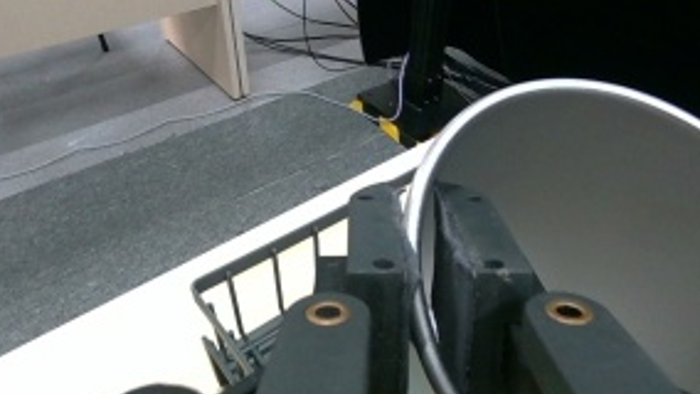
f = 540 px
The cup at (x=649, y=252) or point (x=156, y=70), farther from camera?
Point (x=156, y=70)
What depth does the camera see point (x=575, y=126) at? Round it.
0.16 m
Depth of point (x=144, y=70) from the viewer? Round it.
1.90 m
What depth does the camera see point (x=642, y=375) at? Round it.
0.06 m
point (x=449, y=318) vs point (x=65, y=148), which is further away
Point (x=65, y=148)
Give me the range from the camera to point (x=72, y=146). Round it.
1.57 m
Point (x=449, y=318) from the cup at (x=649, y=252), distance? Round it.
0.11 m
